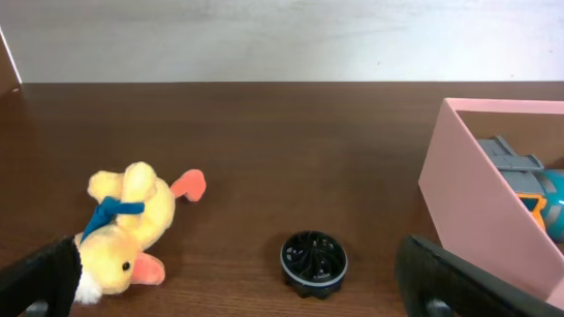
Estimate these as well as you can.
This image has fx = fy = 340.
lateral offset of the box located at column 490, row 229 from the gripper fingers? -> 16.7 cm to the right.
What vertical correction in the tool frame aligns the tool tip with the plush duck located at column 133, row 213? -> 9.7 cm down.
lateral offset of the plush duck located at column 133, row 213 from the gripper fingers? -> 8.3 cm to the left.
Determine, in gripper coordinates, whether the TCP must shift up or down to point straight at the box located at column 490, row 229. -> Down.
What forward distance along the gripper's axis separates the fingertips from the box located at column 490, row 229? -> Approximately 10.1 cm.
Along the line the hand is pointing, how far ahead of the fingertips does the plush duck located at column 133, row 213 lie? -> Approximately 13.7 cm.
